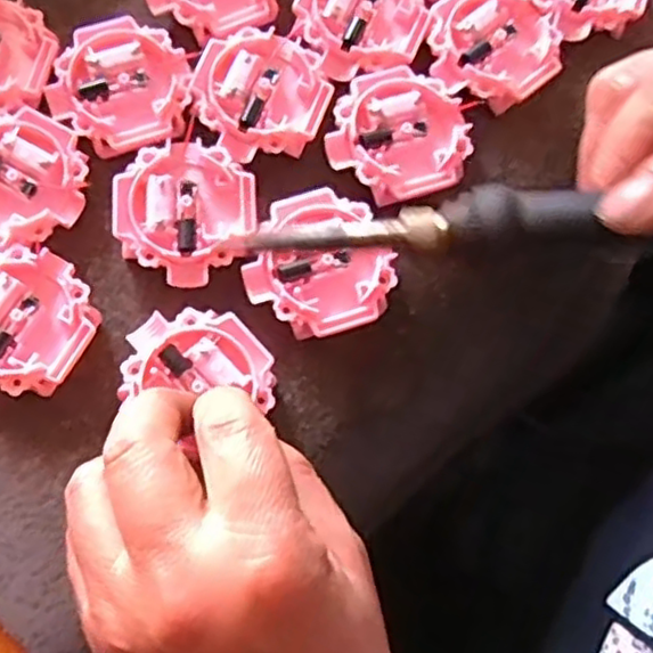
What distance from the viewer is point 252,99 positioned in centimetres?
28.0

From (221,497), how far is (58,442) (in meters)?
0.09

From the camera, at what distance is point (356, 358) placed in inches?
11.34

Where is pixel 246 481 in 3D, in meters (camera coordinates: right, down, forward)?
(-0.022, 0.041, 0.200)

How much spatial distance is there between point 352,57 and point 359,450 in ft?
0.50

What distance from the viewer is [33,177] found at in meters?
0.26

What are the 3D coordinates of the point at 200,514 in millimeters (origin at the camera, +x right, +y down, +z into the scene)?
(-35, 51, 202)

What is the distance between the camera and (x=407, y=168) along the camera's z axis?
0.949 feet

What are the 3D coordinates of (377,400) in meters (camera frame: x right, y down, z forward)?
(0.018, 0.028, 0.290)

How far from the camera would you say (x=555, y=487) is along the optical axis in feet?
1.34

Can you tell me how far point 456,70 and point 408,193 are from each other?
0.06 meters

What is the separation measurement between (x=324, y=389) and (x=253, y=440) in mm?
77

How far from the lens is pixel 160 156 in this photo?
27.3 centimetres

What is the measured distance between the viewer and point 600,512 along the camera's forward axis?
40.3cm

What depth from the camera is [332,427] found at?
28.1cm

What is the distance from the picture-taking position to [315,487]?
0.792 ft

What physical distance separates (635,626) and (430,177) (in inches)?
7.08
